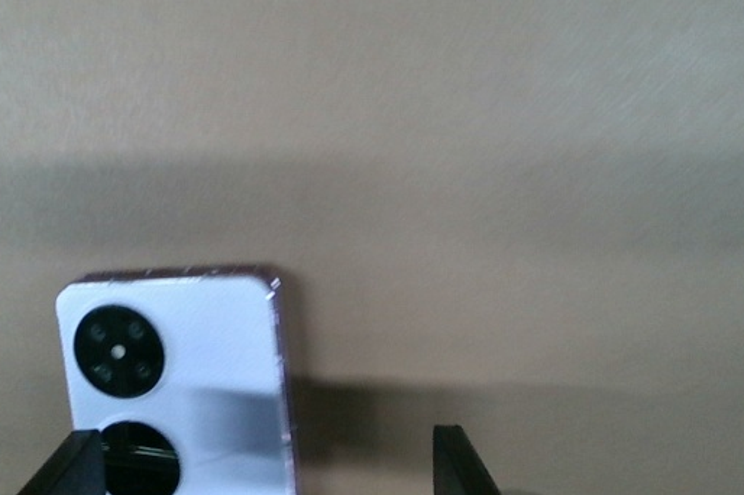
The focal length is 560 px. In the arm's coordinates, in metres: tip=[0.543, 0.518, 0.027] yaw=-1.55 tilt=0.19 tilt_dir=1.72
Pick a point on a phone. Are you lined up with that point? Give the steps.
Phone: at (180, 387)
Going straight down, the gripper lands at: (273, 429)
Error right in the image ≈ -0.028 m
Error up in the image ≈ 0.013 m
Image right, in the arm's axes = (cos(yaw), sin(yaw)) = (cos(-1.55), sin(-1.55)) = (0.021, -1.000)
Image up, in the arm's axes = (-sin(yaw), cos(yaw)) = (1.000, 0.021)
Move = error right · image right + error up · image up = -0.028 · (0.021, -1.000) + 0.013 · (1.000, 0.021) = (0.012, 0.028) m
New position = tip + move = (0.543, 0.518) + (0.012, 0.028) = (0.555, 0.546) m
Distance to move = √(0.012² + 0.028²) = 0.030 m
Lined up (within 0.02 m)? 0.030 ≥ 0.02, so no
